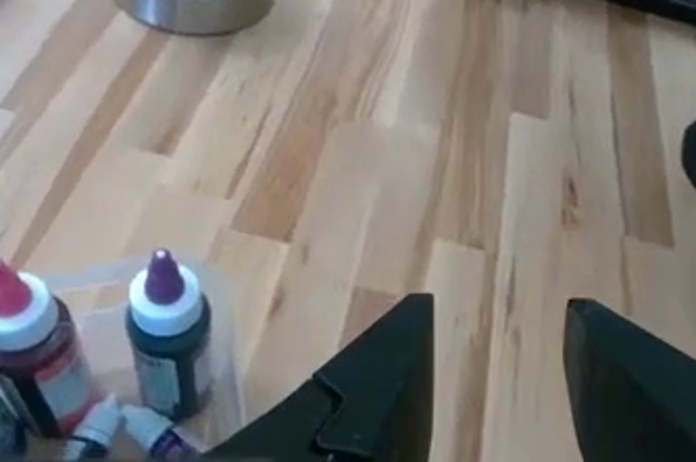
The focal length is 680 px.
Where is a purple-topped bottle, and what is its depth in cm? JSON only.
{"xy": [165, 300], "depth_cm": 27.4}
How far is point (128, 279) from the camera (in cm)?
38.5
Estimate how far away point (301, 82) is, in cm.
52.1
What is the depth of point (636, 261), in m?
0.492
